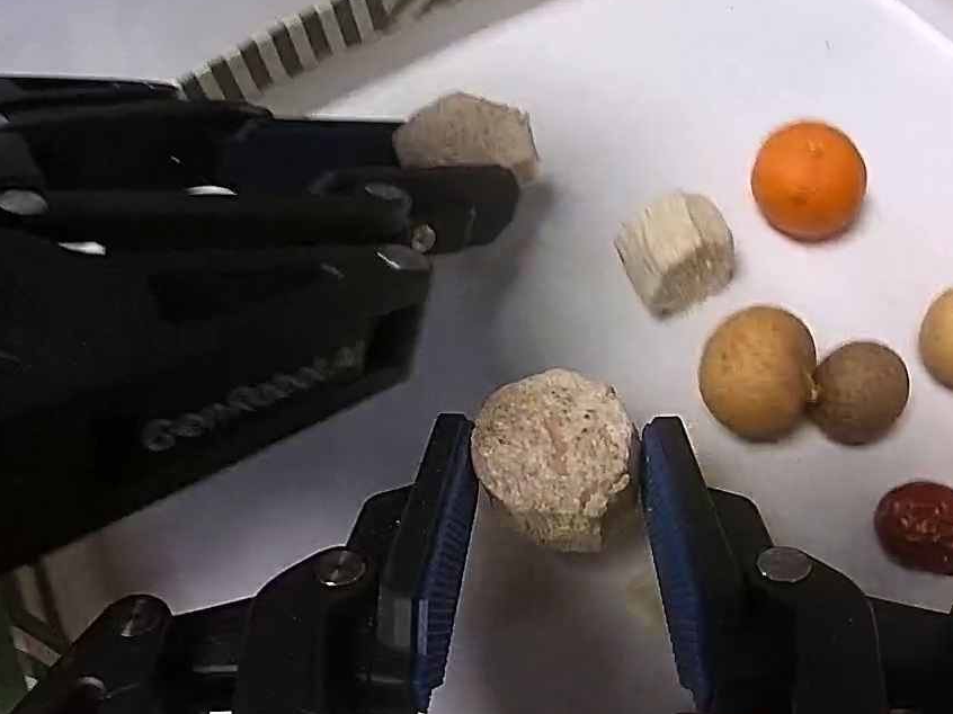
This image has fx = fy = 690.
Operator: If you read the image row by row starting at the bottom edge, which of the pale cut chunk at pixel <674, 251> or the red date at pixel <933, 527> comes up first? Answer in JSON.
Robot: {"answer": "the red date"}
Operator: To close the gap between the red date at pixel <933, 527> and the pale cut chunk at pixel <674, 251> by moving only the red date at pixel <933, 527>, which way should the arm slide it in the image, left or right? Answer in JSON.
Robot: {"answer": "left"}
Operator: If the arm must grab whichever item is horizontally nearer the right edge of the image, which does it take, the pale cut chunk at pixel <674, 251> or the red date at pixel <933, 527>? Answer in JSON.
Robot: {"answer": "the red date"}
